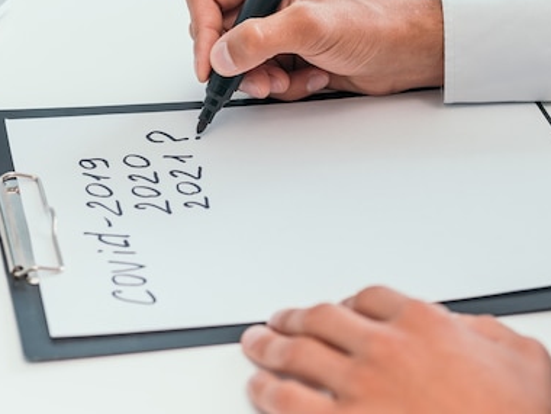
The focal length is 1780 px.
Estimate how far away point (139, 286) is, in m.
0.862
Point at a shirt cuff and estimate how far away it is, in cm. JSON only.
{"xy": [505, 37], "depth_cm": 104.8}
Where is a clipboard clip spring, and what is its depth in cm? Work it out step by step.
Pixel: (21, 227)
Endpoints: (7, 173), (36, 283)
Size in the image = sqrt((36 - 7)**2 + (283 - 173)**2) = 114 px
Physical size ~ 5.7 cm
Distance from the camera = focal length * physical size / size in the image = 1780 * 5.7 / 114 = 89.0 cm
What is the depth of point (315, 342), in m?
0.824
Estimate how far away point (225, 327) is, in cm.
84.9
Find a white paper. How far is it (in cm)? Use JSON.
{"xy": [308, 209], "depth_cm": 91.8}
